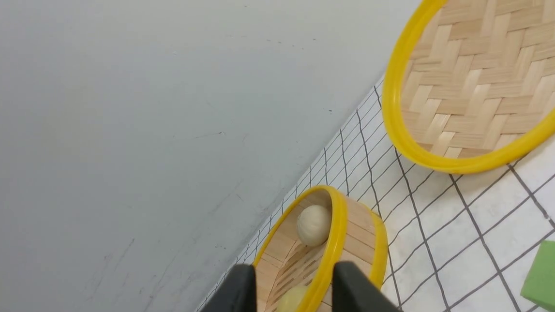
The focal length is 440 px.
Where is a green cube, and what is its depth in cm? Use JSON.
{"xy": [548, 289], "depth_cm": 23.0}
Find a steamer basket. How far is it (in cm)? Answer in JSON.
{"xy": [292, 264], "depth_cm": 60.3}
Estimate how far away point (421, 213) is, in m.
0.435
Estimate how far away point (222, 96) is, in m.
0.800
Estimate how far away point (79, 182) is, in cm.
92.2
